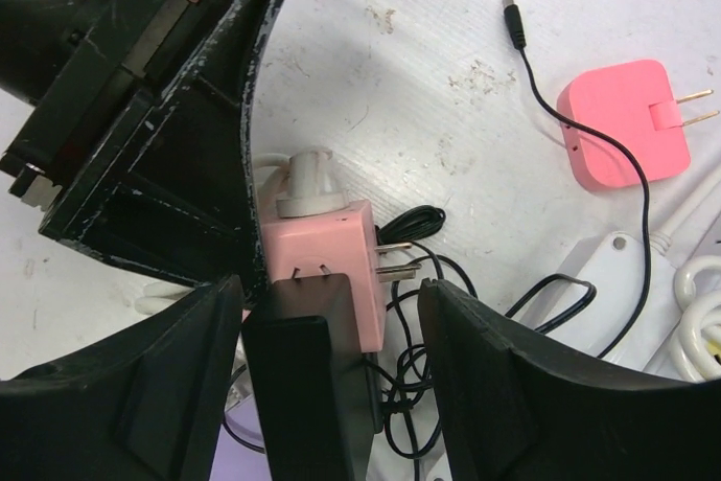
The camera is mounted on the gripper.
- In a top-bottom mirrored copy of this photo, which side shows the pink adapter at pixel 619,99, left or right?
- Right
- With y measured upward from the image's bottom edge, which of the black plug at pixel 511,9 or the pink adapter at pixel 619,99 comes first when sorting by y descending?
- The black plug
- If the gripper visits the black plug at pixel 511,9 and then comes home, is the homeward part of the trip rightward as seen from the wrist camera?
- No
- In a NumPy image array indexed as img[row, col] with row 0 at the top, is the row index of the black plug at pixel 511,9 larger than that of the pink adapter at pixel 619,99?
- No
